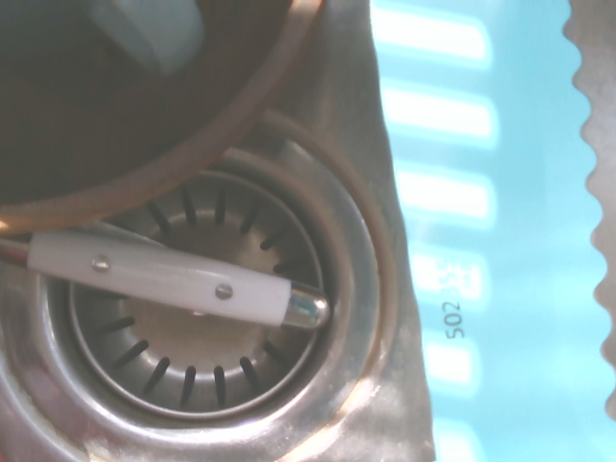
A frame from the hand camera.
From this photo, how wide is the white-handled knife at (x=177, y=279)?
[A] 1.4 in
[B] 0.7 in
B
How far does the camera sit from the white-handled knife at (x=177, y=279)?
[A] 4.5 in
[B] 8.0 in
B
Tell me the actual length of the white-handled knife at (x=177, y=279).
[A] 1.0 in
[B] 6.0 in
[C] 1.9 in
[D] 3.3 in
D
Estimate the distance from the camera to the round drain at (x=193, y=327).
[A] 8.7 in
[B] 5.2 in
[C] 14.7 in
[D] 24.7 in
A
